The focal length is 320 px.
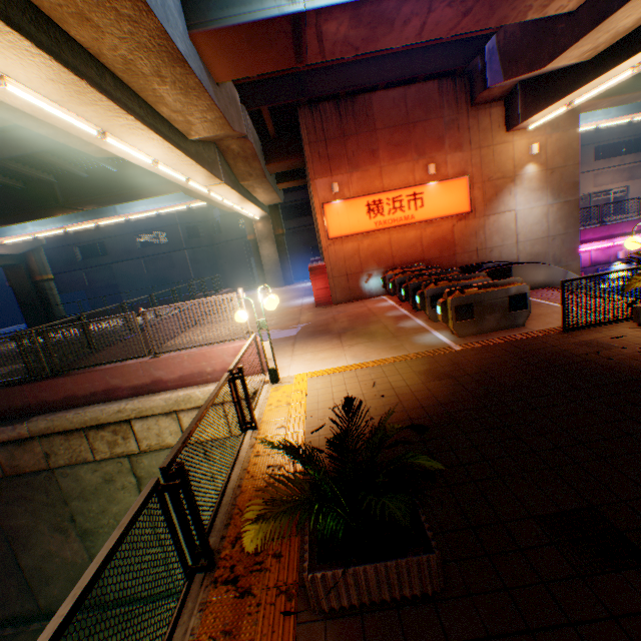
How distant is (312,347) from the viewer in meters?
9.71

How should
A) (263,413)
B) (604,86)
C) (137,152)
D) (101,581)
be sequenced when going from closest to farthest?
(263,413) → (137,152) → (101,581) → (604,86)

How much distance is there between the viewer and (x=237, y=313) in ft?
23.0

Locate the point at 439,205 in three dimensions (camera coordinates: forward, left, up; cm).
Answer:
(1475, -546, 528)

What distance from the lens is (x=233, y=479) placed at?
15.1ft

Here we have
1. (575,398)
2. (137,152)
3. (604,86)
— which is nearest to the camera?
(575,398)

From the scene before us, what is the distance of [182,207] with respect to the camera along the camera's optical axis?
2408 cm

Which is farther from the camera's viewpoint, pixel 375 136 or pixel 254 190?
pixel 254 190

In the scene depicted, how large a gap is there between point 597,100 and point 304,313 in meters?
19.6

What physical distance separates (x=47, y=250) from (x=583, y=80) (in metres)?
50.1

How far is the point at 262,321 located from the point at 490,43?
13696mm

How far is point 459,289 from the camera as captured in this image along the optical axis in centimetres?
808

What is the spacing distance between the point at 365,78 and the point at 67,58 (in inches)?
486

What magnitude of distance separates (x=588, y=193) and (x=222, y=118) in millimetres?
47336

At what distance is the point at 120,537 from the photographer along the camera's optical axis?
2.31 meters

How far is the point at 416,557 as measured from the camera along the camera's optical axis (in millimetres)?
2471

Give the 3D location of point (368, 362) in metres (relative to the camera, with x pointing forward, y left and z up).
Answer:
(7.70, -1.14, -1.00)

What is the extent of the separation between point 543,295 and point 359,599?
10.9 metres

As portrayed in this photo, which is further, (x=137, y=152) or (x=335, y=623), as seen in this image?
(x=137, y=152)

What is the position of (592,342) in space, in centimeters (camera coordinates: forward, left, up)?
(652, -553, -44)

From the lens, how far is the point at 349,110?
1398cm

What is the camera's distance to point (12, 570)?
9094mm

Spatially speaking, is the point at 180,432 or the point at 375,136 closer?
the point at 180,432
